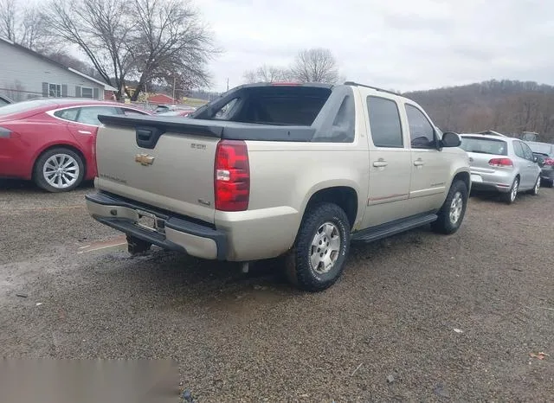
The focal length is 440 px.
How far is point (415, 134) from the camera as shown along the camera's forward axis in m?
5.10

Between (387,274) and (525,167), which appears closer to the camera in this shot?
(387,274)

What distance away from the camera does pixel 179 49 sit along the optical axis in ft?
135

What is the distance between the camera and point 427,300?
397 cm

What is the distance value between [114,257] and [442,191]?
4.03m

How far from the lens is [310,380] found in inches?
105

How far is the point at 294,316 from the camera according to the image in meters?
3.47

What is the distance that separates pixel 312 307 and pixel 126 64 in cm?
4305

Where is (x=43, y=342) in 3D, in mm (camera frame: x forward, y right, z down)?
(2900, -1522, 923)

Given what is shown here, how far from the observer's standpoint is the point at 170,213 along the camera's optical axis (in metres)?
3.43

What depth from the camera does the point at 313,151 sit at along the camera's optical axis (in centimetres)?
355

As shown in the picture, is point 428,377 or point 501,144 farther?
point 501,144

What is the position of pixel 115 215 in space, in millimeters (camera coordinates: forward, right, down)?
(3768, -1368, 121)

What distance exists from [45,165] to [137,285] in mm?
3941

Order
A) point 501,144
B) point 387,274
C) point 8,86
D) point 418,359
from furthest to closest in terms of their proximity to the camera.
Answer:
1. point 8,86
2. point 501,144
3. point 387,274
4. point 418,359

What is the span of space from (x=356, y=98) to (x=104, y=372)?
3.10m

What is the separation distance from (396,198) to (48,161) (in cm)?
525

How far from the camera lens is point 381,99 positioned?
4637 mm

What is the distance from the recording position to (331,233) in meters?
3.97

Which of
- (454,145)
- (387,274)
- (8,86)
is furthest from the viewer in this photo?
(8,86)

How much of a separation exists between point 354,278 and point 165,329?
2008 mm

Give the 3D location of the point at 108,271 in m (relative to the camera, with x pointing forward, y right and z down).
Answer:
(4.18, -1.58, 0.65)

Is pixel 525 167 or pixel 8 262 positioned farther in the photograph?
pixel 525 167
